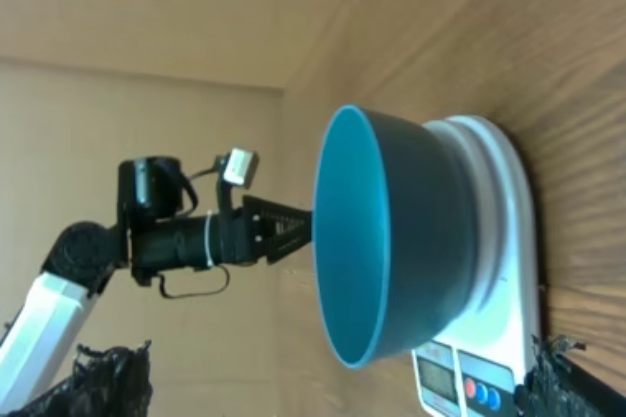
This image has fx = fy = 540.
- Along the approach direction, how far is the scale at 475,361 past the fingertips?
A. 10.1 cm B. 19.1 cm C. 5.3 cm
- B.
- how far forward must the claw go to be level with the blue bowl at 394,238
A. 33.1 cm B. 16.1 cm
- B.
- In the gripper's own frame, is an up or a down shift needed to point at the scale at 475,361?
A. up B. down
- B.
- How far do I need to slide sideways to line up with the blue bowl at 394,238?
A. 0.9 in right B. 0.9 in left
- A.
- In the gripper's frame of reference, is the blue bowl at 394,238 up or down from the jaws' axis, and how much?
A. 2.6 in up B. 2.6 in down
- B.
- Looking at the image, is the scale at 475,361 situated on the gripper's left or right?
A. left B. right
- B.
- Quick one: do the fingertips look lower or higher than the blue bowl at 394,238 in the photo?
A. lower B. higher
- A.
